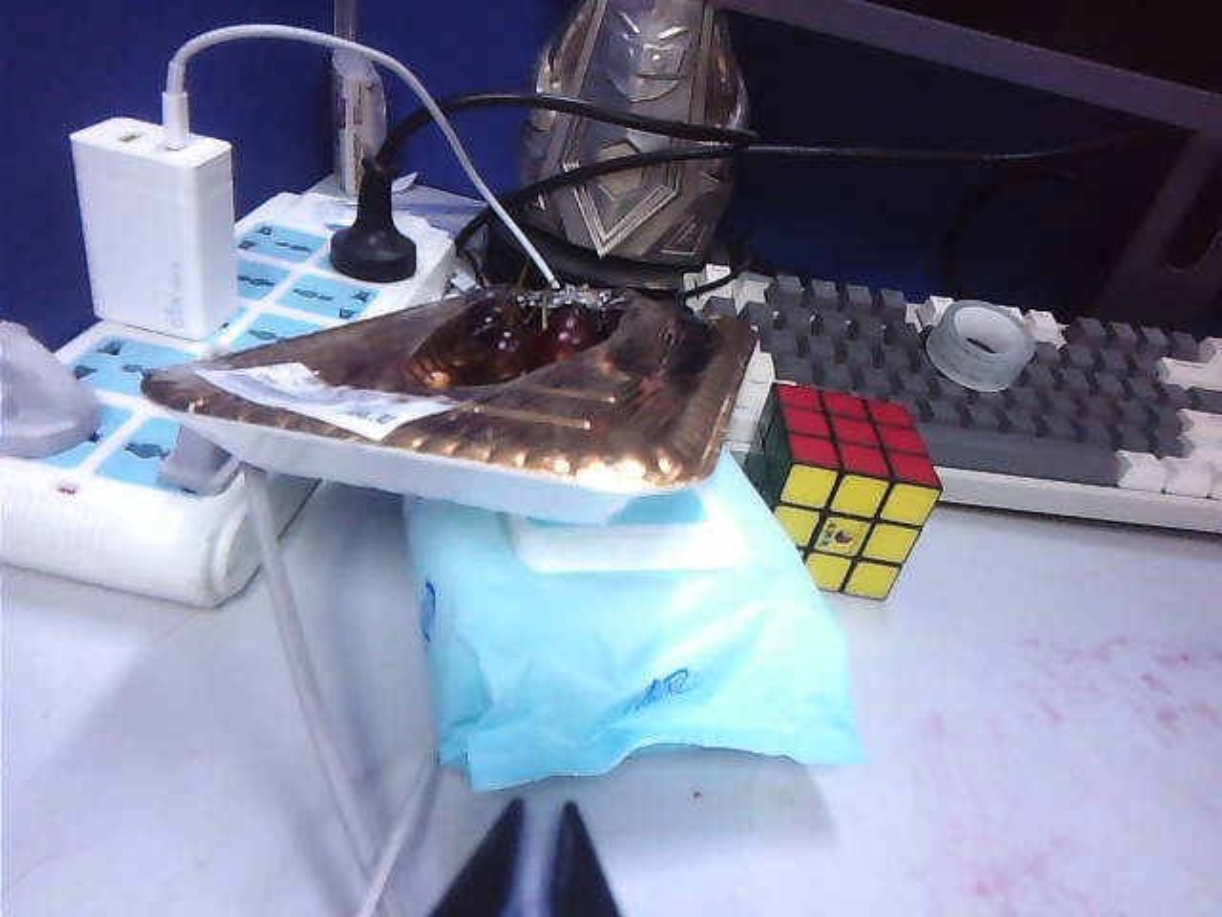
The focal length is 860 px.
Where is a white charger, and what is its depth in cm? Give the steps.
Position in the image: (155, 218)
Endpoints: (148, 122), (167, 330)
Apparent size = √((167 − 148)² + (330 − 122)²) = 209 px
True size ≈ 7.4 cm
Distance from the camera = focal length × true size ÷ apparent size = 860 × 7.4 ÷ 209 = 30.4 cm
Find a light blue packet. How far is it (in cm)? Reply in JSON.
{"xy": [631, 652], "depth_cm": 22.9}
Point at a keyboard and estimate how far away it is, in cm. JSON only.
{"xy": [1032, 392], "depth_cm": 42.6}
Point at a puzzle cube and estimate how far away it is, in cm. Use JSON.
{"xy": [844, 488], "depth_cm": 31.1}
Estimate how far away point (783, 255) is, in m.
0.58
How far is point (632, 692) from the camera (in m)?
0.23
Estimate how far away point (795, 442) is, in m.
0.32
